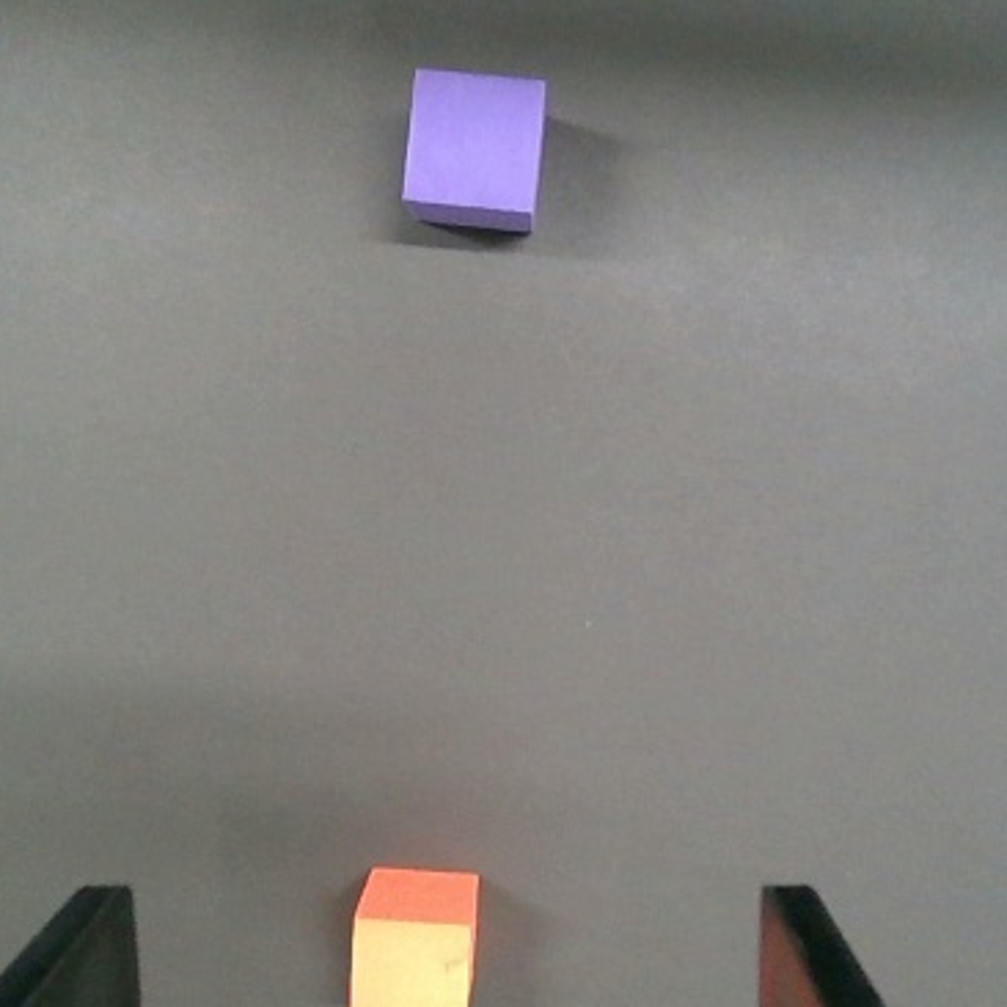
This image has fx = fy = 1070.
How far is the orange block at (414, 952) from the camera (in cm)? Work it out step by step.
Real size ≈ 6.2 cm
Endpoints: (352, 948), (473, 956)
Apparent size = sqrt((473 - 352)^2 + (956 - 948)^2) = 121 px
Distance from the camera = focal length * real size / apparent size = 1070 * 6.2 / 121 = 54.8 cm
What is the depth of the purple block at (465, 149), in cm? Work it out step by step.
Real size ≈ 6.3 cm
Endpoints: (407, 144), (541, 157)
Apparent size = sqrt((541 - 407)^2 + (157 - 144)^2) = 135 px
Distance from the camera = focal length * real size / apparent size = 1070 * 6.3 / 135 = 49.9 cm
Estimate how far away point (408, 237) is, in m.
0.56
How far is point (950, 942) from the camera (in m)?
0.59
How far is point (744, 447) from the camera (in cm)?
56.5
